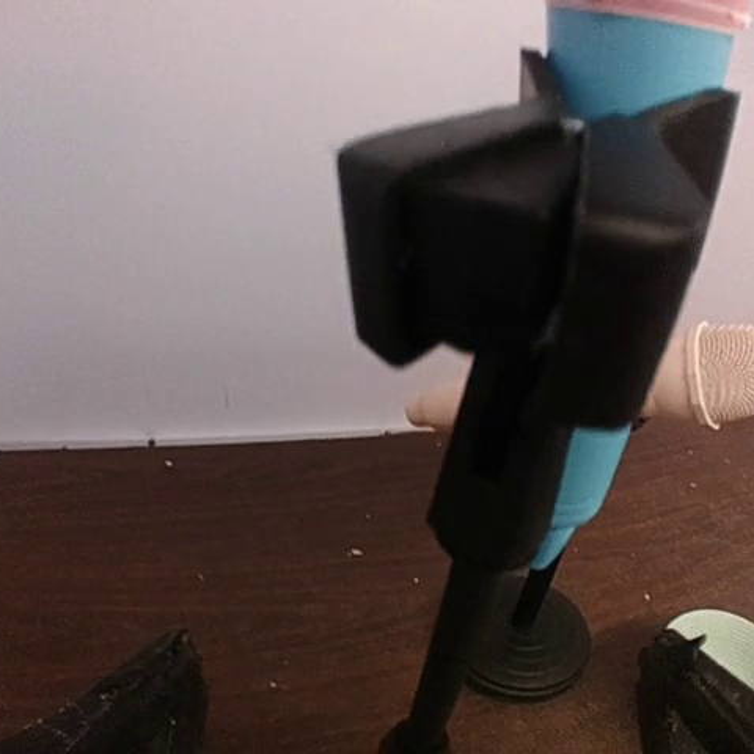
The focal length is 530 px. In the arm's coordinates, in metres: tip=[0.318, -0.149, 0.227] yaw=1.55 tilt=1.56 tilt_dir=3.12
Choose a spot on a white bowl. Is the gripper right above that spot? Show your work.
White bowl: at (737, 644)
Where the gripper would land: (422, 667)
Offset right in the picture ≈ 0.253 m
Offset up in the picture ≈ 0.139 m
Picture right, in the arm's axes = (cos(yaw), sin(yaw)) = (cos(1.55), sin(1.55)) = (0.021, 1.000)
Picture up, in the arm's axes = (-sin(yaw), cos(yaw)) = (-1.000, 0.021)
Move = offset right * picture right + offset up * picture up = 0.253 * (0.021, 1.000) + 0.139 * (-1.000, 0.021) = (-0.134, 0.256) m
New position = tip + move = (0.318, -0.149) + (-0.134, 0.256) = (0.184, 0.107) m
Length of the move = sqrt((-0.134)^2 + 0.256^2) = 0.289 m
Lined up (within 0.02 m)? 0.289 >= 0.02, so no
